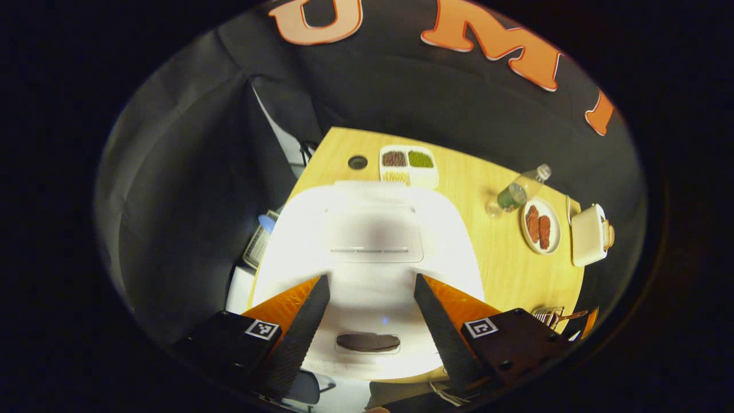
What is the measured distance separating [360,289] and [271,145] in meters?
0.94

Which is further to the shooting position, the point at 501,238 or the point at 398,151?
the point at 398,151

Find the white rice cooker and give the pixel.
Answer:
[373, 241]

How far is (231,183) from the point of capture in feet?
2.03

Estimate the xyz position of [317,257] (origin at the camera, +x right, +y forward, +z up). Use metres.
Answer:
(-0.060, 0.201, -0.063)

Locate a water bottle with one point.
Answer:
[519, 192]

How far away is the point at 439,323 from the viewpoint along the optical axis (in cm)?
9.5

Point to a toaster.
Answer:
(588,235)

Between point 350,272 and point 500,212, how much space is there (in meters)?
0.41

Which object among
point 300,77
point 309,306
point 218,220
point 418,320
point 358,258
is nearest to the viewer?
point 309,306

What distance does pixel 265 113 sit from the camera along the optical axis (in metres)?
0.65

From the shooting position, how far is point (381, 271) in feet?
0.64

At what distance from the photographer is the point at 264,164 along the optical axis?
0.82m

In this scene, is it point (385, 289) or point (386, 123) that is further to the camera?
point (386, 123)

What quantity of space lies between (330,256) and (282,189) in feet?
3.43

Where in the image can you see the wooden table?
[493,269]

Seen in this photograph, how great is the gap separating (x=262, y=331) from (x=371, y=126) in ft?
2.17

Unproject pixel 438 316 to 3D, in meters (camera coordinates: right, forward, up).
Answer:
(0.048, 0.100, -0.084)

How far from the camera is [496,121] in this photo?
36.2 centimetres

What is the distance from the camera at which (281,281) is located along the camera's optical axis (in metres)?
0.18

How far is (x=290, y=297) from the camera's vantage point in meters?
0.11
